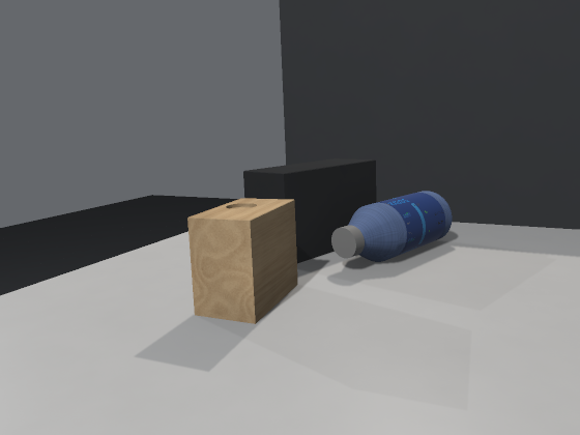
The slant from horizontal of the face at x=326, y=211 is 90°.
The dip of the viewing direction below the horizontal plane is 12°.
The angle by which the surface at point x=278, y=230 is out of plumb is 0°.
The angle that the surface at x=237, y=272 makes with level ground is 90°.
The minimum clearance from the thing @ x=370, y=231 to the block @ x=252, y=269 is 5.2cm.
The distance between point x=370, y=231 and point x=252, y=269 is 15.9cm.
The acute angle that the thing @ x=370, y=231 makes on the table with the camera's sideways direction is 45°.
